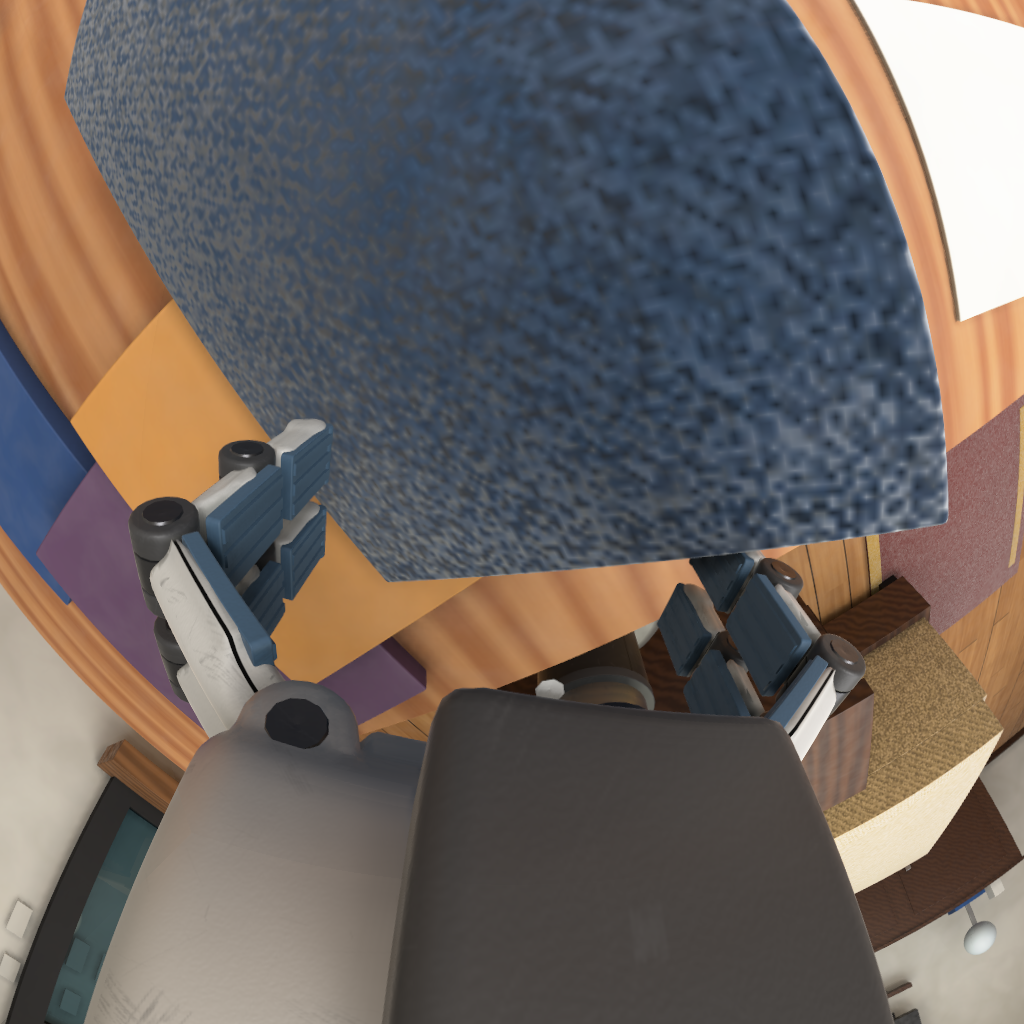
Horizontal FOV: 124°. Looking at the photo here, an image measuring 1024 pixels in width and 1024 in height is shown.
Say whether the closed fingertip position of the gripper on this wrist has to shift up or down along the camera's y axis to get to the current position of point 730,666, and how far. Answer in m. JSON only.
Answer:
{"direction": "down", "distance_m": 0.037}

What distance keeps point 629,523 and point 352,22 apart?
0.511 feet

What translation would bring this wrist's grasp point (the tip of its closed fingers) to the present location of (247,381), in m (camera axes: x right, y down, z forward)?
(-0.117, -0.065, 0.033)

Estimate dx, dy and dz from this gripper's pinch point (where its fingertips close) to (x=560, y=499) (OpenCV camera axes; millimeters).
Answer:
(14, -11, -8)

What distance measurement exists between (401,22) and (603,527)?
0.481ft

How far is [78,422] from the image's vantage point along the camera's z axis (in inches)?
8.48

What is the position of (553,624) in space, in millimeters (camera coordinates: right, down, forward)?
(32, 86, 353)

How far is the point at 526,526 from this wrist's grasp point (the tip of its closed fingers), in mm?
9

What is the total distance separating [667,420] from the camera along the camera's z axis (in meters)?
0.11

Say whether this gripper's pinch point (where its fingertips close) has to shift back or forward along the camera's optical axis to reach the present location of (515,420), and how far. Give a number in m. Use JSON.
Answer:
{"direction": "back", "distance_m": 0.020}

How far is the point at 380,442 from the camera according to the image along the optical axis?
165 mm

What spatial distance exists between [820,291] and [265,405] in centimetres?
20.5

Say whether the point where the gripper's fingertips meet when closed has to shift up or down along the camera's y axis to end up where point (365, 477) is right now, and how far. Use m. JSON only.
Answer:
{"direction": "up", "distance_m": 0.021}

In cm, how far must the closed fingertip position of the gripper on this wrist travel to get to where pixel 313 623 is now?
21.0

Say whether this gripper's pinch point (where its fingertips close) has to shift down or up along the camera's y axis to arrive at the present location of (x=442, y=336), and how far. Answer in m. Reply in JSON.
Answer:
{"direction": "up", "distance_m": 0.054}

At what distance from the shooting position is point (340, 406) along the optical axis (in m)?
0.16

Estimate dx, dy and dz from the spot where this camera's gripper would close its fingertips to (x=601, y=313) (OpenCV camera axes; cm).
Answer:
(1.9, -5.1, -5.3)

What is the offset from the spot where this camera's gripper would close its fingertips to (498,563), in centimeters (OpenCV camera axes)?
(-0.5, 1.2, 3.0)

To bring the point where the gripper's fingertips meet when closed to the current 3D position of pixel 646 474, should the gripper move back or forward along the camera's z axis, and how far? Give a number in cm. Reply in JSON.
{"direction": "back", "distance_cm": 2.9}

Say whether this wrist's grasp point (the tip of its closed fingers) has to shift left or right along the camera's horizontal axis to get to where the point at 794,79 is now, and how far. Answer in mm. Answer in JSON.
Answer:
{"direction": "right", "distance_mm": 48}
